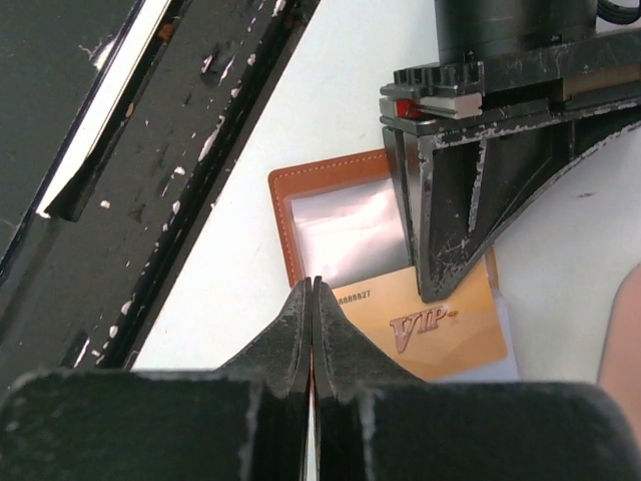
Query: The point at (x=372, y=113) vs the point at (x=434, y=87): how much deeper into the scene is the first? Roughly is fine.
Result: 7 centimeters
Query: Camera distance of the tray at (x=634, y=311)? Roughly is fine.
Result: 21 centimeters
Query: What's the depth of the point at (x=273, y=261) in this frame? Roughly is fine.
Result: 21 centimeters
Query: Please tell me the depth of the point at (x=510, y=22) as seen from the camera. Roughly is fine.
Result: 15 centimeters
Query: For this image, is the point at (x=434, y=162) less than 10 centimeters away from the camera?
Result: no
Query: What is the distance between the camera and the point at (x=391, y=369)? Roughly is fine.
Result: 8 centimeters
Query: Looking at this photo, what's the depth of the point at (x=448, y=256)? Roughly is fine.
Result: 19 centimeters
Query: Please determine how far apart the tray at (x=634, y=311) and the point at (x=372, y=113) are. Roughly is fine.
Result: 16 centimeters
